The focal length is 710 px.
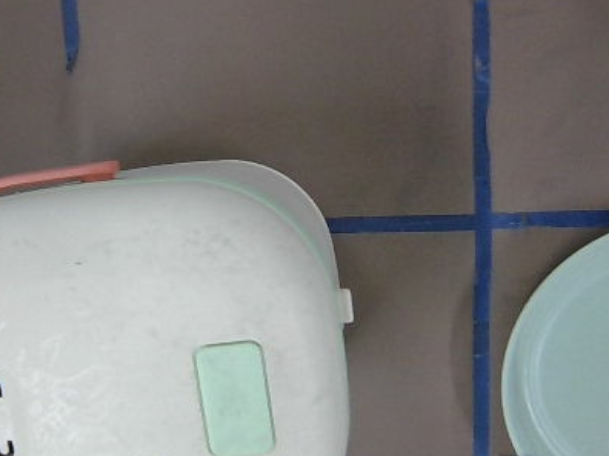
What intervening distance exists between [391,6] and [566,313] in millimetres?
208

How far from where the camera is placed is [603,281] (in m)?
0.423

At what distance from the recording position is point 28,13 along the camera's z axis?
427mm

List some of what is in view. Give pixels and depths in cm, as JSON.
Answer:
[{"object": "cooker", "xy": [108, 370], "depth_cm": 26.7}]

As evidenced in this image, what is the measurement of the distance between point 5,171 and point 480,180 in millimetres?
295

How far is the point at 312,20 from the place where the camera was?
41.7 cm

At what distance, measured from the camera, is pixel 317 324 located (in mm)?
270

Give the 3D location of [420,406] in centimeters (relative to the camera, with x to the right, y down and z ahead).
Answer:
(7.4, 11.4, 45.6)

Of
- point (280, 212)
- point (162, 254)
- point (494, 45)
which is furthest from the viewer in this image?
point (494, 45)

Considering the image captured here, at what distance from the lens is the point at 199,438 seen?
270 mm

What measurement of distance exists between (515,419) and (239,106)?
9.92 inches

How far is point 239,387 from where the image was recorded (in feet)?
0.871

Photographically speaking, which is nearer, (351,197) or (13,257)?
(13,257)

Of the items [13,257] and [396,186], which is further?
[396,186]

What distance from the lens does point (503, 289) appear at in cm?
43.8

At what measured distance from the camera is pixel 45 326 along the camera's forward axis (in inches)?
10.48

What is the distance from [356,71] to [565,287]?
0.579ft

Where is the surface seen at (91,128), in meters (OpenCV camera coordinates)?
(-0.132, -0.062, 0.437)
